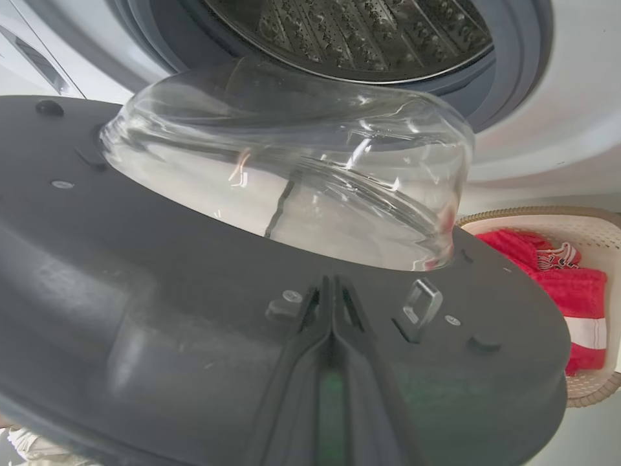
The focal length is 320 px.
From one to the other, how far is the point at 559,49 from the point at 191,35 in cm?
28.6

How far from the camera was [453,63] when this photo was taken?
0.355 metres

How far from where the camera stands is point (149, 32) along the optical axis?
9.50 inches

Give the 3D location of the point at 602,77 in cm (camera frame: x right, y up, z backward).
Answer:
(17.7, 9.4, -17.8)

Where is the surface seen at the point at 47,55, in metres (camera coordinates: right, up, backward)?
(-0.256, 0.173, -0.300)

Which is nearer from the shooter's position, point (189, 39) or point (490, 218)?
point (189, 39)

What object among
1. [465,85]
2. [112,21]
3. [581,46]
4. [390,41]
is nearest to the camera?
[581,46]

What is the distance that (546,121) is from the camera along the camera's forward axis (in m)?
0.249

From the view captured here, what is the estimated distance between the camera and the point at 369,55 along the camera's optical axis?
42.8 centimetres

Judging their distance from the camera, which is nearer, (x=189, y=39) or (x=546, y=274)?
(x=189, y=39)

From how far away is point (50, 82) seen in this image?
0.370 m

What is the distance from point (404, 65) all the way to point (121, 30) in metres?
0.321

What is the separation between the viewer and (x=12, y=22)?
249mm

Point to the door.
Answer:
(70,292)

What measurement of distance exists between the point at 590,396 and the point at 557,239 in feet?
0.677

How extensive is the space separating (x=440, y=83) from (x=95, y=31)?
0.342 metres

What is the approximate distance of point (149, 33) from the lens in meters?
0.243

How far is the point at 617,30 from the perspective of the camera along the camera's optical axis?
0.458 feet
